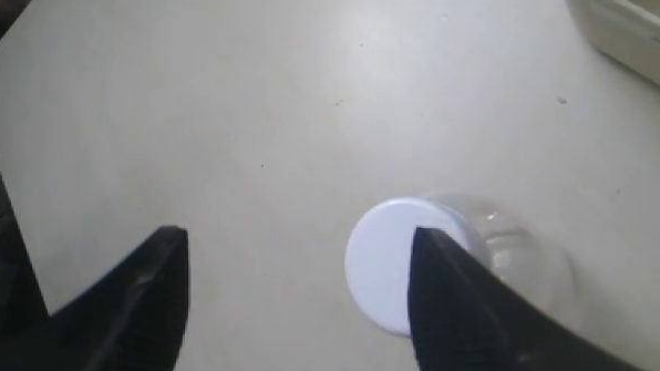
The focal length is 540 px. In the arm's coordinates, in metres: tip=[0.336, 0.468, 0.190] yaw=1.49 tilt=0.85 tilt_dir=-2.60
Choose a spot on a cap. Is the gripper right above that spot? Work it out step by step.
Cap: at (385, 264)
Where the gripper would land: (382, 272)
Gap right in the picture ~ 0.001 m
Gap up in the picture ~ 0.002 m
Picture right, in the arm's axes = (cos(yaw), sin(yaw)) = (cos(1.49), sin(1.49)) = (0.081, 0.997)
Picture up, in the arm's axes = (-sin(yaw), cos(yaw)) = (-0.997, 0.081)
Move = gap right * picture right + gap up * picture up = 0.001 * (0.081, 0.997) + 0.002 * (-0.997, 0.081) = (-0.002, 0.001) m
Goal = tip + move = (0.336, 0.468) + (-0.002, 0.001) = (0.334, 0.469) m
Distance to move = sqrt((-0.002)**2 + 0.001**2) = 0.002 m
Lined up (within 0.02 m)? 0.002 < 0.02, so yes
